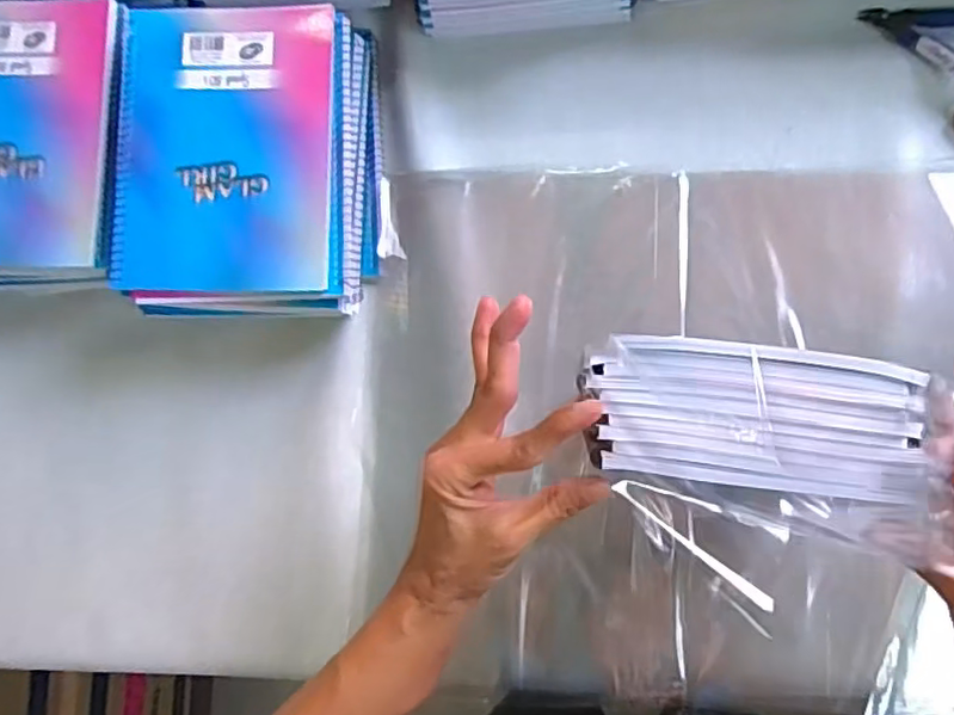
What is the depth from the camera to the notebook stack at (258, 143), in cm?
52.1
